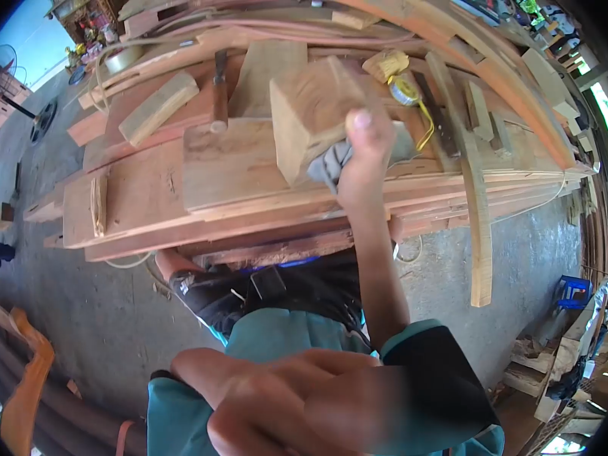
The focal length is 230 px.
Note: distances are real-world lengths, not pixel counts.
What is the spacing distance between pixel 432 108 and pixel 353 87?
428 mm

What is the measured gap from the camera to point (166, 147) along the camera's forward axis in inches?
15.43

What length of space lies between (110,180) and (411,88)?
658 mm

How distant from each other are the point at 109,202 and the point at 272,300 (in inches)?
15.48

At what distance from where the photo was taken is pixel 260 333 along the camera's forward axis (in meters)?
0.257

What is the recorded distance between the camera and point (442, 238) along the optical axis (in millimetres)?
1127

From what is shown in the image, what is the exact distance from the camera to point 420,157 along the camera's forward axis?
40.6cm

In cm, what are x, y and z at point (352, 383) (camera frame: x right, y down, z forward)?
(2.0, 6.2, 7.7)

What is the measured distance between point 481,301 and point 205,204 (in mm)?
559

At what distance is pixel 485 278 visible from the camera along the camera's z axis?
0.361 metres

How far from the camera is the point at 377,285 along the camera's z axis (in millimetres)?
244

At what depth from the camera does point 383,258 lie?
223mm

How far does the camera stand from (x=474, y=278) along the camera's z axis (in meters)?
0.370

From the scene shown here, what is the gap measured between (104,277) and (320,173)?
1310mm

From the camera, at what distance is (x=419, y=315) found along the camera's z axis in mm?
1084

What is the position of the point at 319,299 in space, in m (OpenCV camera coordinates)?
(0.030, 0.131, 0.419)

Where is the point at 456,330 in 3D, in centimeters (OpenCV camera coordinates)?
(93.8, 61.1, 110.0)
